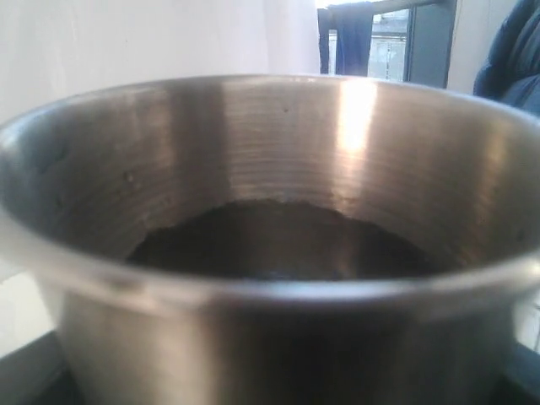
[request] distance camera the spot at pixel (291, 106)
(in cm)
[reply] 17 centimeters.
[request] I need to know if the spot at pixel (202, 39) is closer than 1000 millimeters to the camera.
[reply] Yes.
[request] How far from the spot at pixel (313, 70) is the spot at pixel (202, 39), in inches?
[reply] 10 inches.
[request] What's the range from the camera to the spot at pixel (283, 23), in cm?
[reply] 66 centimeters.
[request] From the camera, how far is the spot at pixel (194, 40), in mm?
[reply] 551 millimeters.
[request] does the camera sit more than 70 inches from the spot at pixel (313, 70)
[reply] No.
